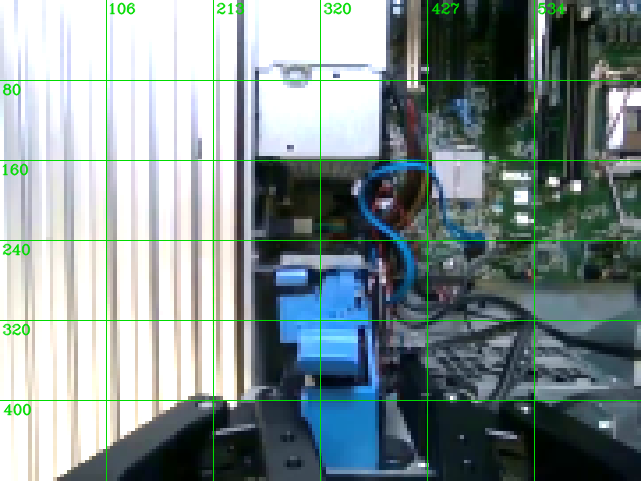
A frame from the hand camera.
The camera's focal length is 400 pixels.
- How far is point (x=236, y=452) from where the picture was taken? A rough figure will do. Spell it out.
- eleven centimetres
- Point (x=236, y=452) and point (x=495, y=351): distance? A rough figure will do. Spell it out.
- thirty centimetres
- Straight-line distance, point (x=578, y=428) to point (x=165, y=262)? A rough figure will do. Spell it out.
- thirty-four centimetres
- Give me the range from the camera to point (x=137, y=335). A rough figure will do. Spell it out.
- thirty-seven centimetres
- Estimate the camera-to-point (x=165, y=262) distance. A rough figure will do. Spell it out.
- thirty-six centimetres
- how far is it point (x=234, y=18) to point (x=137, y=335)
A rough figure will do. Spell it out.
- thirty centimetres
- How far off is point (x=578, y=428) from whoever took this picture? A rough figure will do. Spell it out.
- ten centimetres
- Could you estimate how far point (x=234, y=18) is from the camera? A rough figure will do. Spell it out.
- thirty-six centimetres
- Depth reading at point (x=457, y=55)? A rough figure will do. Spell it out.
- thirty-four centimetres
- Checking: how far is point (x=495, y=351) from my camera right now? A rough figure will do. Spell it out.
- thirty-five centimetres
